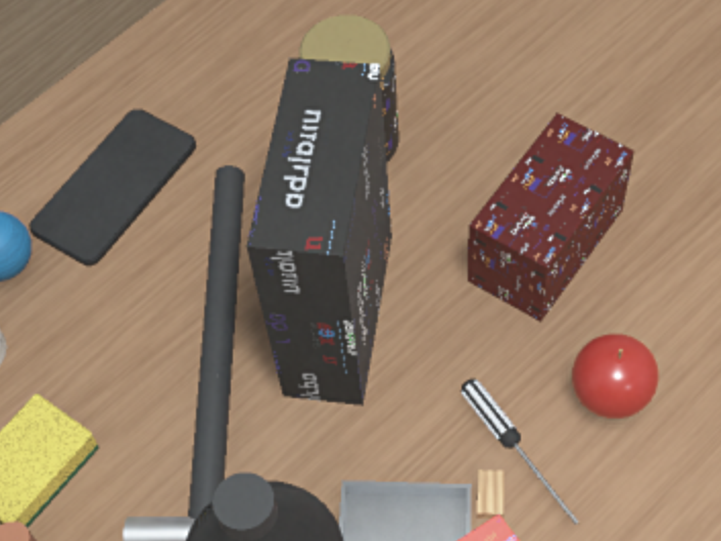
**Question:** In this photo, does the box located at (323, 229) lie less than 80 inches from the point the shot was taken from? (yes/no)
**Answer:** Yes

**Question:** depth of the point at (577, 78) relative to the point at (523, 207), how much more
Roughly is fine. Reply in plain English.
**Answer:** by 6 inches

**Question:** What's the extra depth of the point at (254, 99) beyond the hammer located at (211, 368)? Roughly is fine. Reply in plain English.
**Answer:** Around 7 inches, I think.

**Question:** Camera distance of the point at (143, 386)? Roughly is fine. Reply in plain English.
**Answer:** Roughly 41 inches.

